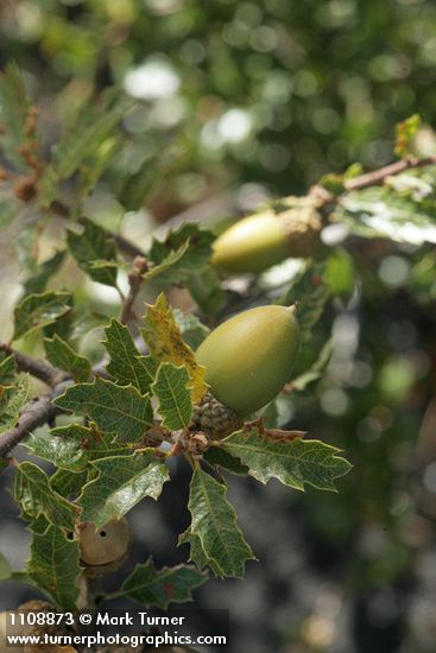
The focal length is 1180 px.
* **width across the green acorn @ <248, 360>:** 17 mm
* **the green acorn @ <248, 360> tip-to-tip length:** 27 mm
